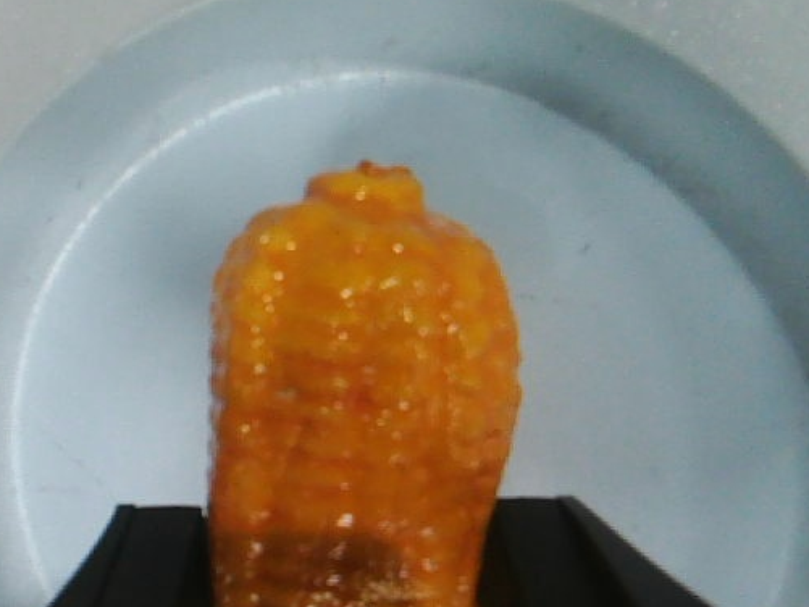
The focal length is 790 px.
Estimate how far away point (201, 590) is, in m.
0.102
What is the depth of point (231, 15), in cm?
14.9
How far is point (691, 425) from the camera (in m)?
0.146
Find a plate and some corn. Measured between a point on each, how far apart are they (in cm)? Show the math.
Plate: pixel (679, 262), depth ≈ 14.2 cm
Corn: pixel (365, 338), depth ≈ 9.7 cm
Offset across the image ≈ 5.9 cm
Depth offset = 14.2 - 9.7 = 4.5 cm
Straight-line distance = sqrt(offset across the image^2 + depth offset^2) = sqrt(5.9^2 + 4.5^2) = 7.4 cm
